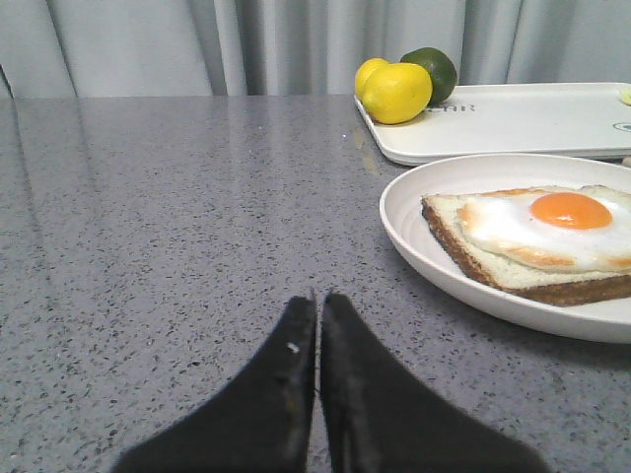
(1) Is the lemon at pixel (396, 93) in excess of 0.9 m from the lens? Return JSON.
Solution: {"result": false}
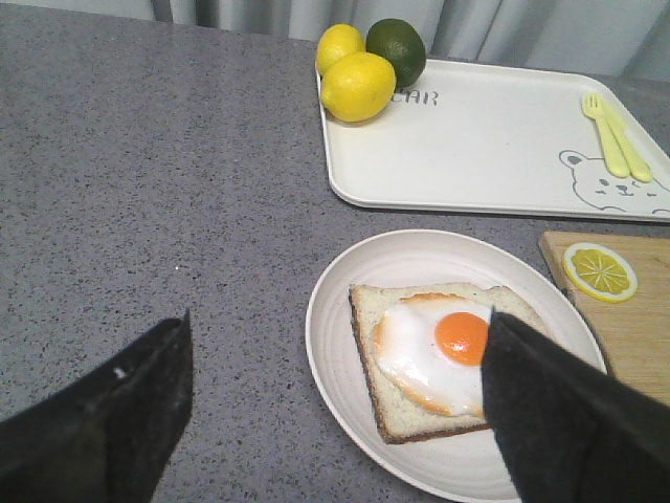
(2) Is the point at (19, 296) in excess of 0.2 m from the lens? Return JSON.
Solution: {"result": true}
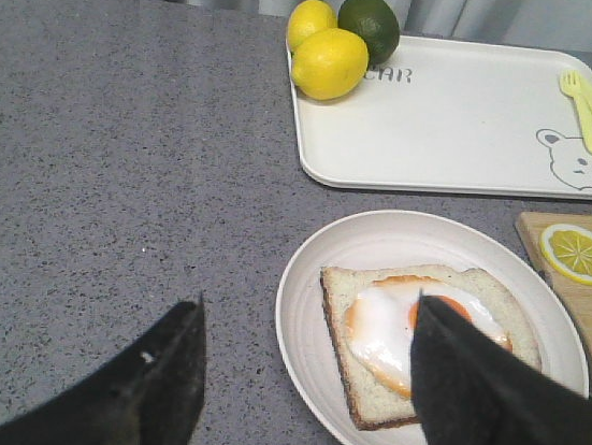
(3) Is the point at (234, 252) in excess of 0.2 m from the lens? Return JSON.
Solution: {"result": true}
